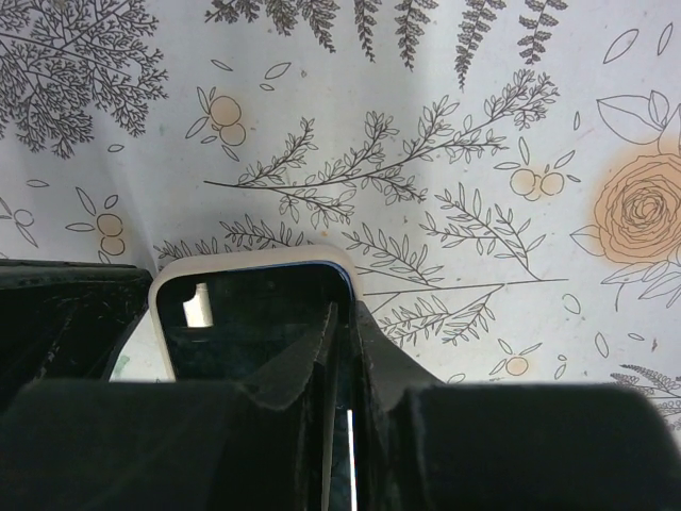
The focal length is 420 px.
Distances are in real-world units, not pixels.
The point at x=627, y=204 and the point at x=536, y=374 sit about 0.076 metres from each other.
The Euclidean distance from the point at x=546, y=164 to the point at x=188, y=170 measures 0.125 metres.
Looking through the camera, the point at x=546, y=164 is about 0.144 metres away.
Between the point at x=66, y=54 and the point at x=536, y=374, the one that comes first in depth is the point at x=66, y=54.
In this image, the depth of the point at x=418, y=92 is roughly 0.136 metres.
